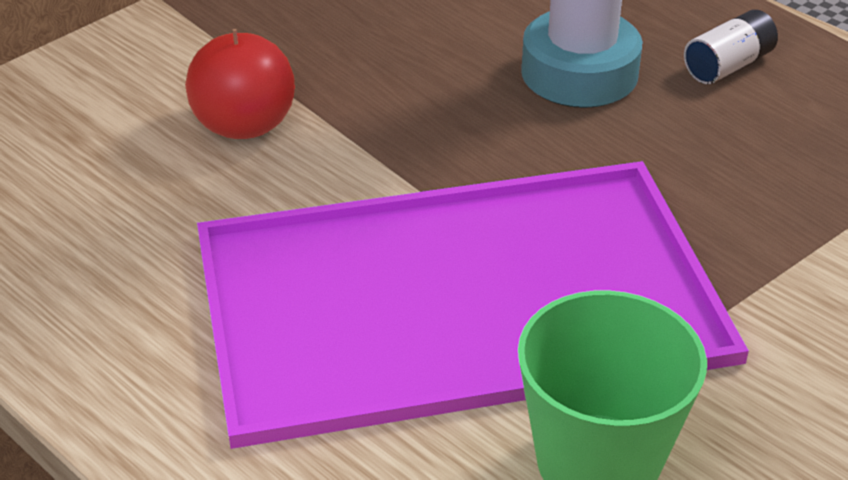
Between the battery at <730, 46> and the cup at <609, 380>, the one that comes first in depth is the cup.
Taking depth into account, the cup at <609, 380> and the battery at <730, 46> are 33 cm apart.
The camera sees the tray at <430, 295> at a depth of 78 cm.
